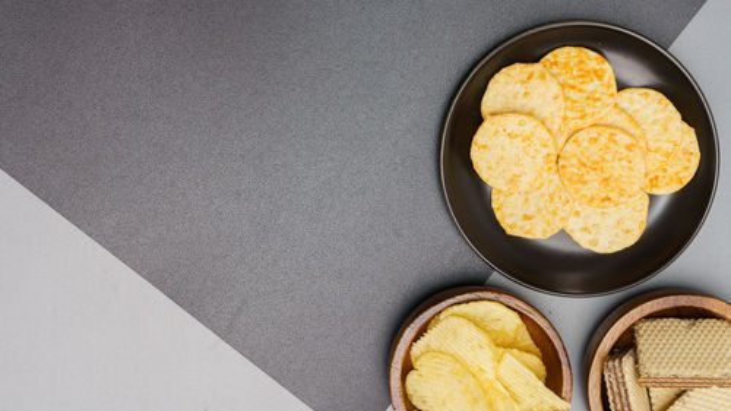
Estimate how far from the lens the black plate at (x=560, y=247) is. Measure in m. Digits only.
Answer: 0.513
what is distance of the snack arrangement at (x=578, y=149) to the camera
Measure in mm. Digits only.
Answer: 482
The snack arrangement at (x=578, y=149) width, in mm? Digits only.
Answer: 155
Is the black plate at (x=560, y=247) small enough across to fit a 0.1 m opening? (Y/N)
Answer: N.
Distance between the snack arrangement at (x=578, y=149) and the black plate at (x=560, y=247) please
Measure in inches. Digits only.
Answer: 3.1
